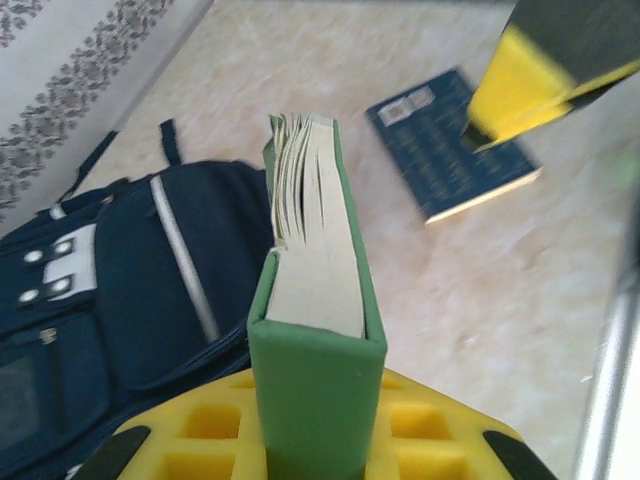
Which sits closer to the camera, the point at (111, 304) or the point at (438, 127), in this frame?
A: the point at (438, 127)
B: the point at (111, 304)
Answer: B
Which sits closer to the camera, the point at (404, 68) or the point at (503, 130), in this frame?
A: the point at (503, 130)
B: the point at (404, 68)
Answer: A
Which sits closer to the camera, the point at (60, 406) or the point at (499, 119), in this frame?
A: the point at (499, 119)
B: the point at (60, 406)
Answer: A
Estimate the distance from the camera to the point at (171, 322).
A: 119.5 centimetres
B: 65.5 centimetres
C: 19.7 centimetres
D: 35.9 centimetres
Answer: D
